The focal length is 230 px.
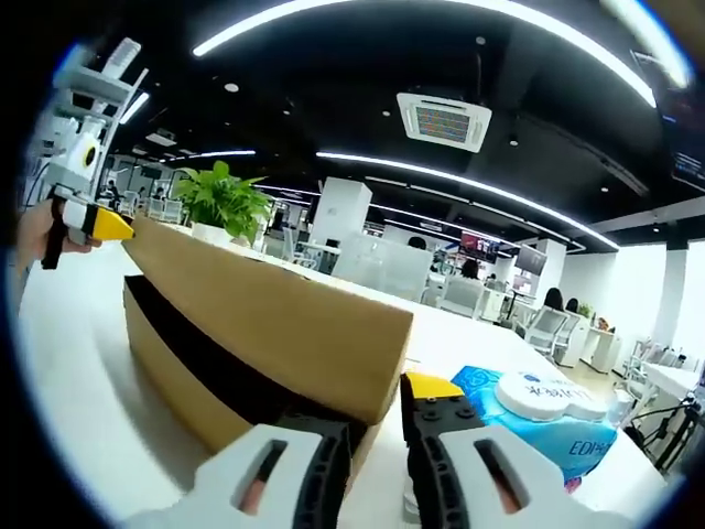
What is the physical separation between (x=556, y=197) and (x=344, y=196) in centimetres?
412.9

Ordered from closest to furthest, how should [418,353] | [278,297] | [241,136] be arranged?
[278,297] < [418,353] < [241,136]

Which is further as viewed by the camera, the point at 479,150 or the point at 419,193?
the point at 419,193

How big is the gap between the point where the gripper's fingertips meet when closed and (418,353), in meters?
0.357

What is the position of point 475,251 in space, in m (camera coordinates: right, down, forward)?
(1.538, -0.244, 3.169)

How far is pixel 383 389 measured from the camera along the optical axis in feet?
0.218

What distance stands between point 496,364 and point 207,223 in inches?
35.15

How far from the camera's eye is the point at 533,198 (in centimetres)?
324.6

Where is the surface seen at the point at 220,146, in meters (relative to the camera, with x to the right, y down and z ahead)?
(-3.336, -2.729, 3.840)

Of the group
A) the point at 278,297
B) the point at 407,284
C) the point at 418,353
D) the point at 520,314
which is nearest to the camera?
the point at 278,297

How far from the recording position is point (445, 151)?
293.9 cm

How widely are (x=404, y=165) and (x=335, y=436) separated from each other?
163.02 inches

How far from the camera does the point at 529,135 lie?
1.864 m

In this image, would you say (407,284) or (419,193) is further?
(419,193)

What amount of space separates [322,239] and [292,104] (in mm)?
2911

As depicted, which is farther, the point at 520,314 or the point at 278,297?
the point at 520,314

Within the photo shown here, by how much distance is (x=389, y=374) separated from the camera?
0.069 meters

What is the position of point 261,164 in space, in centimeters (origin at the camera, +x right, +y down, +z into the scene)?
(-254.0, -241.8, 459.9)

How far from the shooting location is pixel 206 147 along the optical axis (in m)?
3.788

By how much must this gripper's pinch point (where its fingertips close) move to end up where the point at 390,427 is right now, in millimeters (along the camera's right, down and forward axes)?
(11, 122, 87)

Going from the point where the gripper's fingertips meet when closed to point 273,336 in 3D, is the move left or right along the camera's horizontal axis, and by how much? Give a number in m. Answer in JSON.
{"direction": "left", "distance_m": 0.046}

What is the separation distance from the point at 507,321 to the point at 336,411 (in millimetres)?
3382

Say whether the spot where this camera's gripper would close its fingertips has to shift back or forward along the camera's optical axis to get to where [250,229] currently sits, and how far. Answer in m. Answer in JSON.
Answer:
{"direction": "forward", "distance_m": 0.556}

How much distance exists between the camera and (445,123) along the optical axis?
2095mm

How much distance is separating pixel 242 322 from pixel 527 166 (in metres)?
3.593

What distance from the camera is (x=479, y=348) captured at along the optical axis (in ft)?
1.845

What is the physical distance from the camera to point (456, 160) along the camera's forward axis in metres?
3.086
